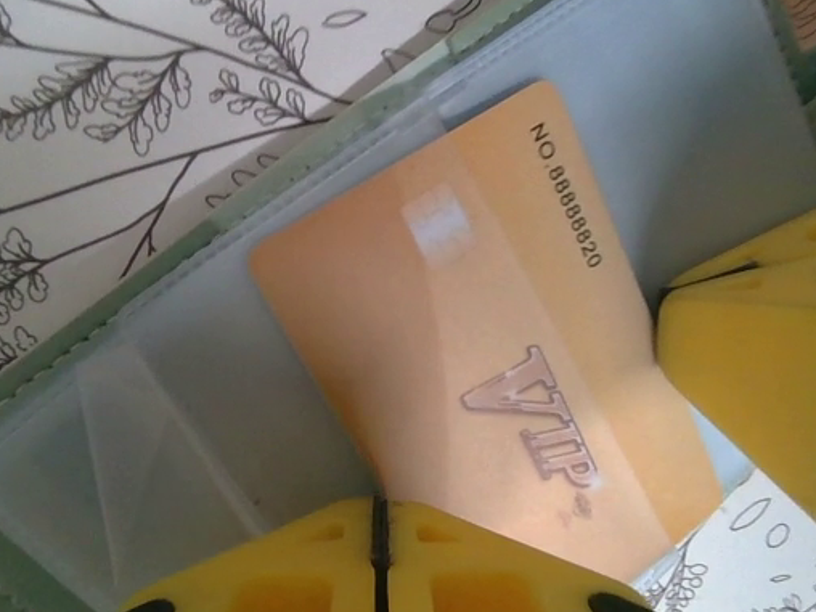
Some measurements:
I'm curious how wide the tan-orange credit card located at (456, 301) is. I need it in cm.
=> about 5.2 cm
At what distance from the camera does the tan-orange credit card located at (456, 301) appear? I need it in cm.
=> about 9.6 cm
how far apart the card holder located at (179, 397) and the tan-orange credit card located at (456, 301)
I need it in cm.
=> about 4.4 cm
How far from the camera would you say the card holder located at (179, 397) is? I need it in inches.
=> about 3.6 in
